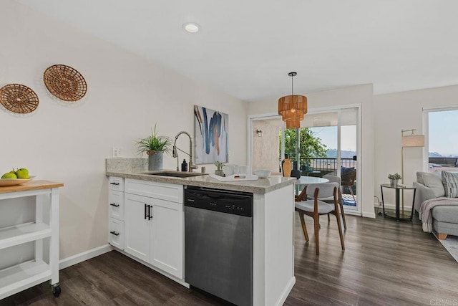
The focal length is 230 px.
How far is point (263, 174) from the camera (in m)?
1.837
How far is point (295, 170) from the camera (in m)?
3.152
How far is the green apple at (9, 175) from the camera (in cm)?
162.0
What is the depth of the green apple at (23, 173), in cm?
169.7
